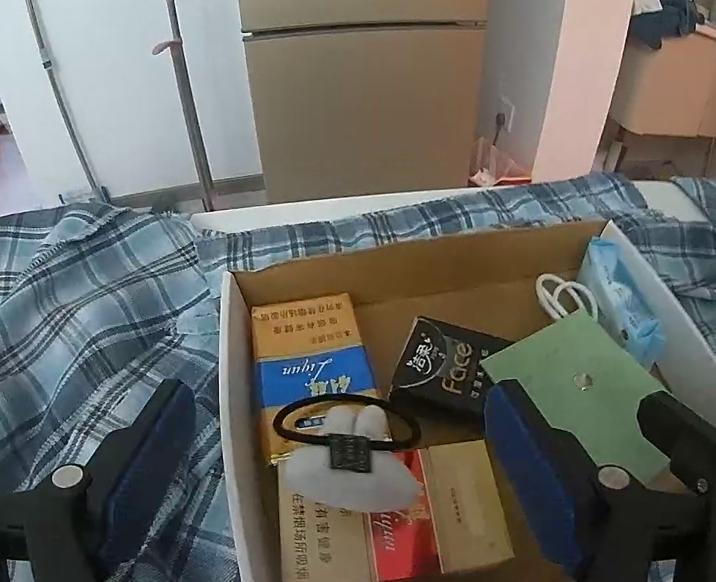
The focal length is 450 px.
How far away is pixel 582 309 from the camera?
229mm

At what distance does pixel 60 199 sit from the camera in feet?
4.79

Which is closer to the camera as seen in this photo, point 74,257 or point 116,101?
point 74,257

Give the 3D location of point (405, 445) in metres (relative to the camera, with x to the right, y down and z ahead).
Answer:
(0.020, 0.064, 0.179)

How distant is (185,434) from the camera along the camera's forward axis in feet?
0.33

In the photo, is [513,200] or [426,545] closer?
[426,545]

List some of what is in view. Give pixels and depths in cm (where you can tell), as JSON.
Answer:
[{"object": "cardboard box", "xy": [407, 274], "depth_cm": 25.5}, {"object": "black band", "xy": [349, 465]}, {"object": "blue plaid shirt", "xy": [63, 341], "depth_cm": 21.1}, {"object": "cigarette cartons", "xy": [311, 363], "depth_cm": 21.3}, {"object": "green snap pouch", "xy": [575, 399], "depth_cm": 18.5}]

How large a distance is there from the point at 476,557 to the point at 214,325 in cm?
18.6

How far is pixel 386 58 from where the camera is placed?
2.822 ft

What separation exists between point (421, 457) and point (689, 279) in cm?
25.8

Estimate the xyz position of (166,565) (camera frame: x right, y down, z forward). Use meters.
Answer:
(-0.077, 0.116, 0.150)

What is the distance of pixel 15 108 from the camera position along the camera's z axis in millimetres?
1151

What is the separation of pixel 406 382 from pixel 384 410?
0.02 metres

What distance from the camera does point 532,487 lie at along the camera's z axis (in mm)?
82

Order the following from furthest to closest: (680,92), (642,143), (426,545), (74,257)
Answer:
(642,143)
(680,92)
(74,257)
(426,545)

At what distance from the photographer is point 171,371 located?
0.728 feet

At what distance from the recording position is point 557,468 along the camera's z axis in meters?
0.08

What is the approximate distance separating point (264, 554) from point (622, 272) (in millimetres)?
239
